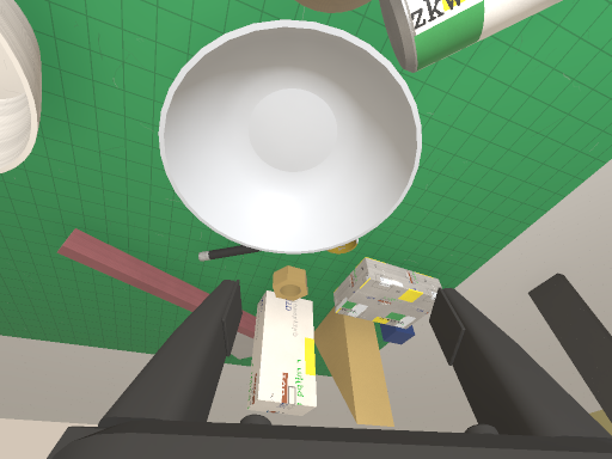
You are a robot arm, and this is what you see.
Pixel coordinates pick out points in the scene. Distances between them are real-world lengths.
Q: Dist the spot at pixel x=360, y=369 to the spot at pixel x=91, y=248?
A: roughly 12 in
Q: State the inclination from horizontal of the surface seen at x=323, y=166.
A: roughly 10 deg
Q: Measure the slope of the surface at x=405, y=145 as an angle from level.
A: roughly 67 deg
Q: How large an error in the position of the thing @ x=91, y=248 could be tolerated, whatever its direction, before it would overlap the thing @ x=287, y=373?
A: roughly 1 in
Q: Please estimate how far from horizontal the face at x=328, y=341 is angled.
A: roughly 90 deg
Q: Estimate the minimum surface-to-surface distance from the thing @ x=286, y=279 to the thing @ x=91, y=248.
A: roughly 3 in
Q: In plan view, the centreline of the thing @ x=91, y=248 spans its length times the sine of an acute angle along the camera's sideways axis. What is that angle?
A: roughly 41 deg
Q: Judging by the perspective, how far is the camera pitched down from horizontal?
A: roughly 46 deg
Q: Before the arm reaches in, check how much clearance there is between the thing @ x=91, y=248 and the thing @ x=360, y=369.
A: roughly 2 in
